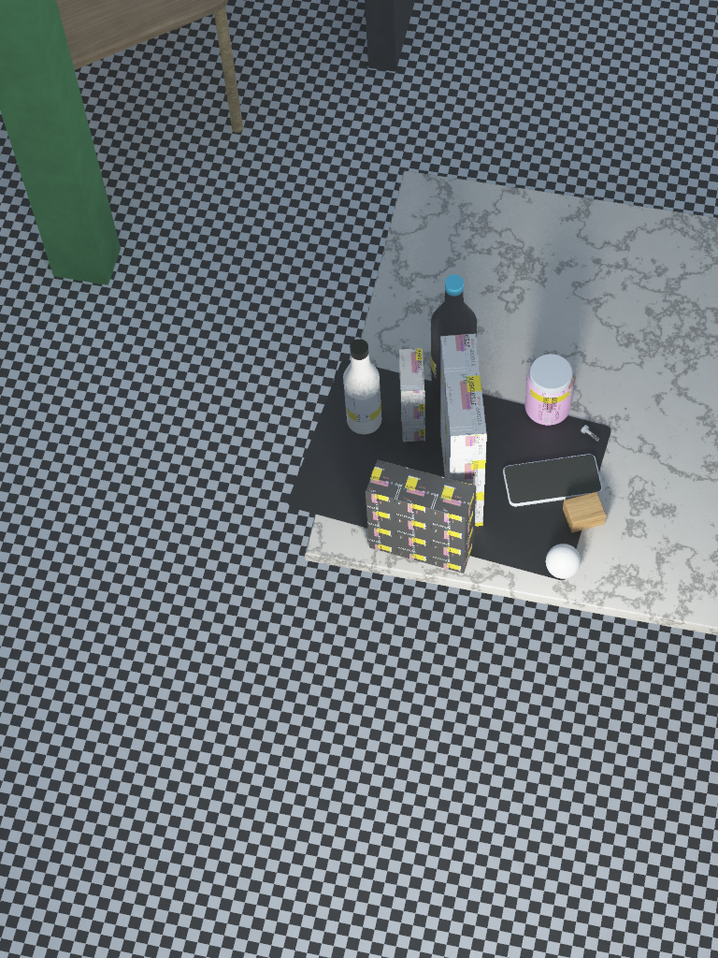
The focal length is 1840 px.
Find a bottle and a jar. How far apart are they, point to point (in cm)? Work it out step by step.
Bottle: at (362, 390), depth: about 303.7 cm
Jar: at (549, 389), depth: about 305.4 cm
Gap across the image: about 31.0 cm
Depth gap = 305.4 - 303.7 = 1.7 cm
Distance = sqrt(gap across the image^2 + depth gap^2) = sqrt(31.0^2 + 1.7^2) = 31.0 cm
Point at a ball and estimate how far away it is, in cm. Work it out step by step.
Position in the image: (563, 560)
Edge pixels: (546, 561), (580, 561)
Apparent span = 580 - 546 = 34 px
Actual span: about 5.4 cm
Depth = focal length * actual span / apparent span = 1840 * 5.4 / 34 = 292.2 cm
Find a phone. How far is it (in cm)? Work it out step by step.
Position in the image: (552, 480)
Edge pixels: (506, 486), (598, 473)
Apparent span = sqrt((598 - 506)^2 + (486 - 473)^2) = 93 px
Actual span: about 15.7 cm
Depth = focal length * actual span / apparent span = 1840 * 15.7 / 93 = 310.6 cm
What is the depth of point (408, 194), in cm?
340.3
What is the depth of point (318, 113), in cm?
457.2
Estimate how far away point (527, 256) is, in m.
3.33
